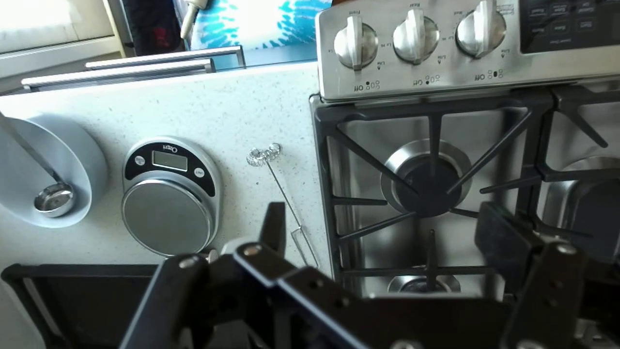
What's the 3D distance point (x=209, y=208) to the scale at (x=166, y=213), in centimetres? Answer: About 6.4 centimetres apart.
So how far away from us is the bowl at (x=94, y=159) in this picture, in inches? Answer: Maybe 20.2 inches.
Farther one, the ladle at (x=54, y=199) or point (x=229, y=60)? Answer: Point (x=229, y=60) is further.
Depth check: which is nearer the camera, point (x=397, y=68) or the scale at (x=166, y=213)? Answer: Point (x=397, y=68), it seems.
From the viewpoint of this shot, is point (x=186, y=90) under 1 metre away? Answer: Yes.
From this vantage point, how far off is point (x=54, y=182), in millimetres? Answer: It's roughly 555 millimetres from the lens.
